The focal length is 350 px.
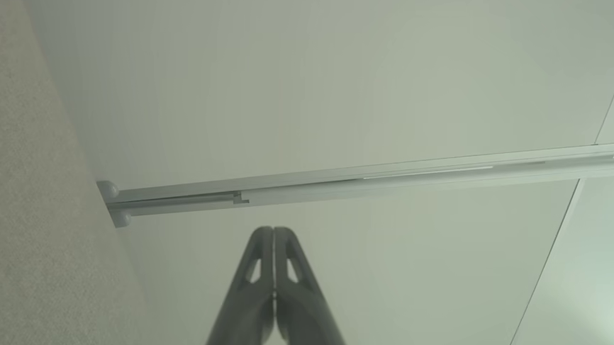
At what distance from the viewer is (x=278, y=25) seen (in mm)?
586

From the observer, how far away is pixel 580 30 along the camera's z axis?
665 millimetres

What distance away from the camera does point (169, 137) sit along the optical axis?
637 millimetres

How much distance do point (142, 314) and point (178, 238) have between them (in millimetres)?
354

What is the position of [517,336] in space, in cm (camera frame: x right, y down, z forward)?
(63.0, 49.2, 102.7)

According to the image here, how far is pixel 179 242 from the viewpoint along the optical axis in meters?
0.752

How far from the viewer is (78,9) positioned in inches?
20.71

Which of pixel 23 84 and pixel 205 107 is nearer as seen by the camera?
pixel 23 84

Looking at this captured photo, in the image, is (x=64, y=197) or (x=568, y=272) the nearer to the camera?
(x=64, y=197)

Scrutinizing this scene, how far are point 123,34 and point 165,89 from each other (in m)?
0.102

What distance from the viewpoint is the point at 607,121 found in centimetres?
75.3

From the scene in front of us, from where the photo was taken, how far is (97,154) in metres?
0.628

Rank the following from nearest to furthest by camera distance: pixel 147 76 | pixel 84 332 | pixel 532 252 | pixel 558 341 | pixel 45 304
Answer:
1. pixel 45 304
2. pixel 84 332
3. pixel 147 76
4. pixel 532 252
5. pixel 558 341

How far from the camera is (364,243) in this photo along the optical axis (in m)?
0.814

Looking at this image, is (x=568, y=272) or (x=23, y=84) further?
(x=568, y=272)

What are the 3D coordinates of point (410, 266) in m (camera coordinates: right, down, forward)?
(0.254, 0.234, 0.861)

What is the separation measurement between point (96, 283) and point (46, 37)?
445mm

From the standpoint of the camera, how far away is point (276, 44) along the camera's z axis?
0.599m

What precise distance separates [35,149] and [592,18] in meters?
0.852

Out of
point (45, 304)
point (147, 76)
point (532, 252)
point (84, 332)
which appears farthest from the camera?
point (532, 252)

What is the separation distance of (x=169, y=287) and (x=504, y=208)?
2.657 feet

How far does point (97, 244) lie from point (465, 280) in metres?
0.875

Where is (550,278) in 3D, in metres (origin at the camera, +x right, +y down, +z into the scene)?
(0.645, 0.283, 0.933)
